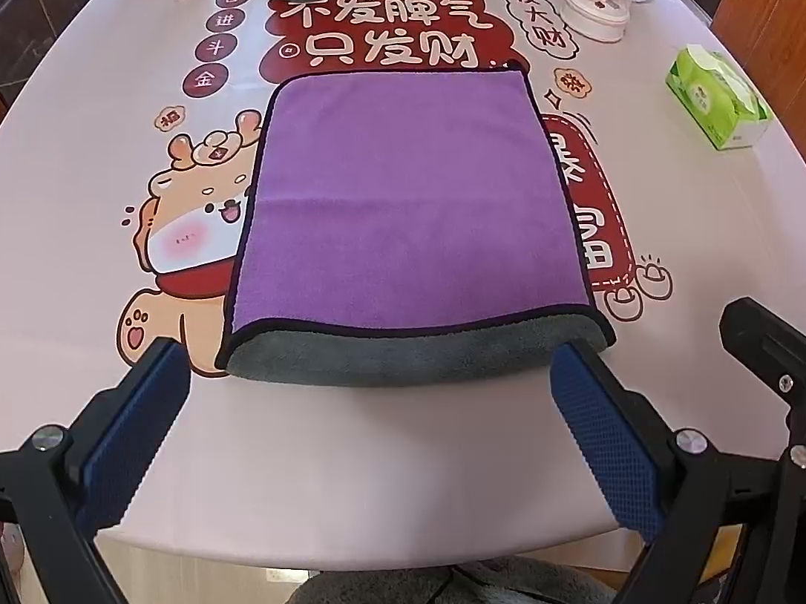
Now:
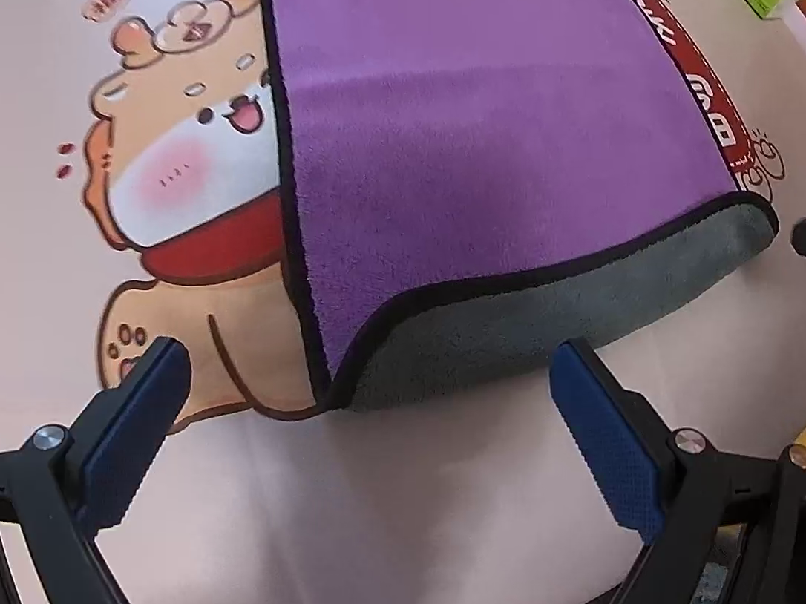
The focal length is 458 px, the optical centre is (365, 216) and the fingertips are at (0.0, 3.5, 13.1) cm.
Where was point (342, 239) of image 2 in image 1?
[259, 289]
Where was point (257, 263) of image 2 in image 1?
[215, 293]
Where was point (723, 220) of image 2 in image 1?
[547, 323]
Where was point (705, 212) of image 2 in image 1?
[529, 316]
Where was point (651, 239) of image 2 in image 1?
[470, 327]
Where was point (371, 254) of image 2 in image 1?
[271, 299]
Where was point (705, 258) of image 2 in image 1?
[514, 349]
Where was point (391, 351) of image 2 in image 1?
[250, 347]
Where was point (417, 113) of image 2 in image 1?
[327, 226]
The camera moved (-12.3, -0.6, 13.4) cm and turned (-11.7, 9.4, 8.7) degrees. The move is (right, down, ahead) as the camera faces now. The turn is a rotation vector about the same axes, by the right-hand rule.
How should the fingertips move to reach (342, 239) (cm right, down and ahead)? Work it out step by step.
Same point in image 1: (259, 289)
Lens distortion: small
Without the rotation = (259, 289) rotated by (11.7, -9.4, -8.7) degrees = (184, 218)
Disparity in x = 184 - 342 = -158 px
Pixels from centre = 184 - 365 = -181 px
Depth = (focal length * move right - pixels from centre * move ahead) / disparity = (458 * (-12.3) - (-181) * 13.4) / (-158) = (-5633.4 - (-2425.4)) / (-158) = -3208 / (-158) = 20.3 cm
Right of the camera = (x - centre x) * depth / focal length = (342 - 365) * 20.3 / 458 = -1.0 cm
Down from the camera = (y - centre y) * depth / focal length = (239 - 216) * 20.3 / 458 = 1.0 cm
Offset = (right, down, depth) - fingertips = (-1.0, 1.0, 20.3) - (0.0, 3.5, 13.1) = (-1.0, -2.5, 7.2) cm
Between the fingers? no
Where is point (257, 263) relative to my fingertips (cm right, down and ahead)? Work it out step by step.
Same point in image 1: (215, 293)
Lens distortion: too large to triangulate
Depth ~ 19.4 cm
Right of the camera = (x - centre x) * depth / focal length = (257 - 365) * 19.4 / 458 = -4.6 cm
Down from the camera = (y - centre y) * depth / focal length = (263 - 216) * 19.4 / 458 = 2.0 cm
Offset = (right, down, depth) - fingertips = (-4.6, 2.0, 19.4) - (0.0, 3.5, 13.1) = (-4.6, -1.5, 6.3) cm
Between the fingers? no
